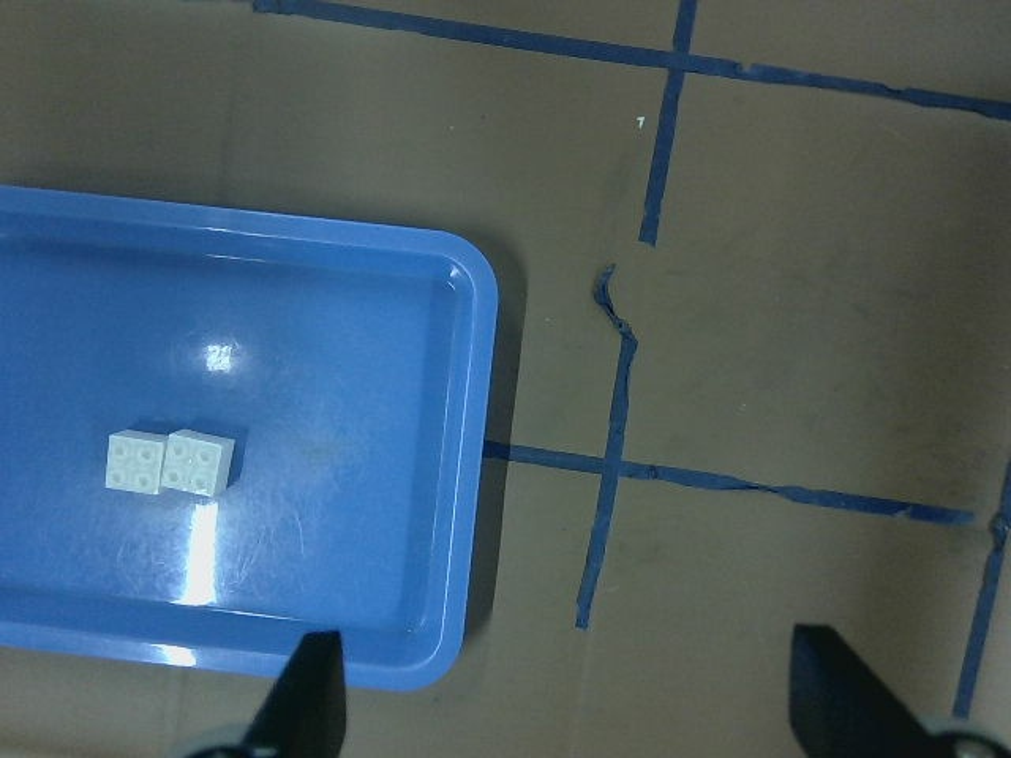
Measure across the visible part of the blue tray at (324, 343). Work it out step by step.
Physical size: about 27.0 cm
Edges: (204, 667), (252, 212)
Size in pixels = sqrt((252 - 204)^2 + (667 - 212)^2) = 458 px
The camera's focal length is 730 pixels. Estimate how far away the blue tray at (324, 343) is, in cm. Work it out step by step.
Depth = focal length * physical size / size in pixels = 730 * 27.0 / 458 = 43.0 cm
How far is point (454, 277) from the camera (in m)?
0.425
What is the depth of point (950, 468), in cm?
44.2
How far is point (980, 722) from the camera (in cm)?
45.5
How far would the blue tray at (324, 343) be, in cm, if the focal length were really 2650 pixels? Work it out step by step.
Depth = focal length * physical size / size in pixels = 2650 * 27.0 / 458 = 156.2 cm
